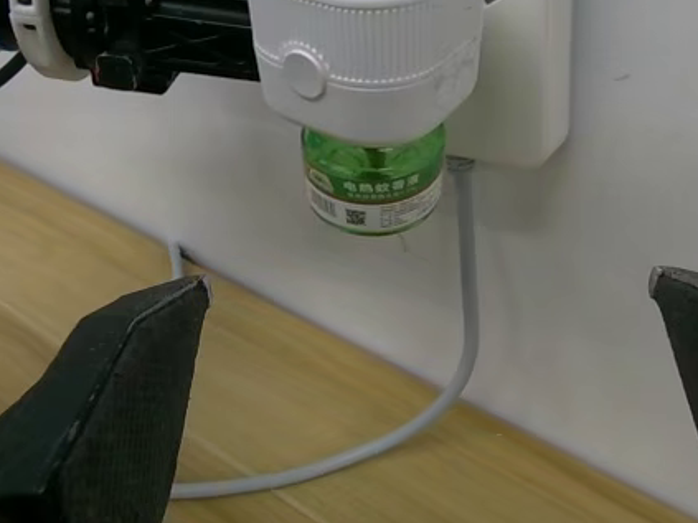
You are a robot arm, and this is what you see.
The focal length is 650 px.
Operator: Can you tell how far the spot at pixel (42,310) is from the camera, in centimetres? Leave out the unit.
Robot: 44.5
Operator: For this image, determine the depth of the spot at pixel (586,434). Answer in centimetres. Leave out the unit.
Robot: 34.5
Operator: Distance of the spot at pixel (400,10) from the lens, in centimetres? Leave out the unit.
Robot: 14.5
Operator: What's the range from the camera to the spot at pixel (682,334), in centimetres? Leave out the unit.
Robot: 9.4
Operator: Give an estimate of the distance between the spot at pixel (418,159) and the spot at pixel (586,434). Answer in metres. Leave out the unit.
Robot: 0.225
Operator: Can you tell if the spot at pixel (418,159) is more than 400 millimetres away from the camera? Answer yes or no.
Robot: no
